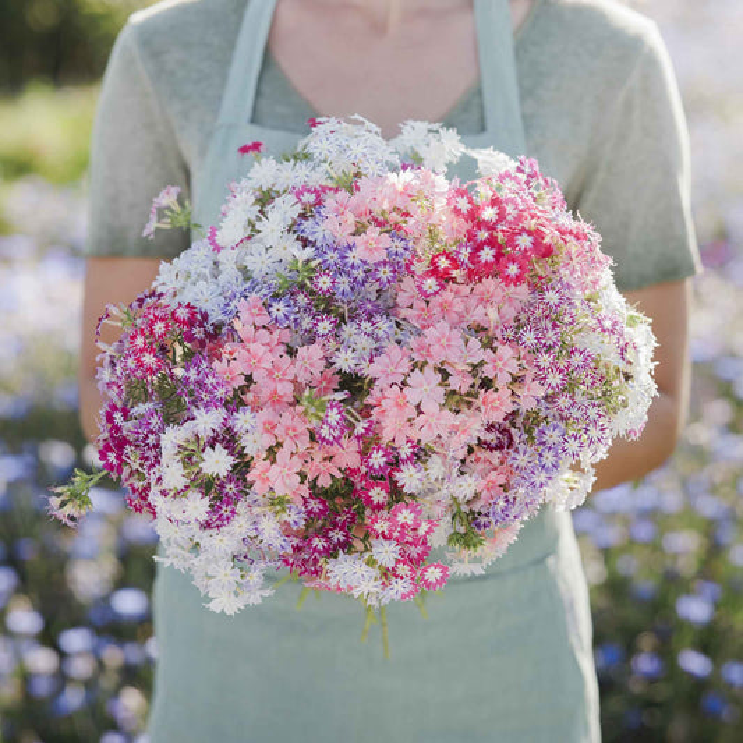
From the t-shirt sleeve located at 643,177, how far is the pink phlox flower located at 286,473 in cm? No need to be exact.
41

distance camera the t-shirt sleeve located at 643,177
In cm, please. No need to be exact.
102

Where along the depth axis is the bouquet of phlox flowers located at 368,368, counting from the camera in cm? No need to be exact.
76

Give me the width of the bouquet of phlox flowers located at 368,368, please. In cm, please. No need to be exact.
33

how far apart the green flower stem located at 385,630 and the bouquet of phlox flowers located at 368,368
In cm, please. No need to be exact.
18

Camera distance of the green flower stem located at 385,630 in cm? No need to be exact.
85

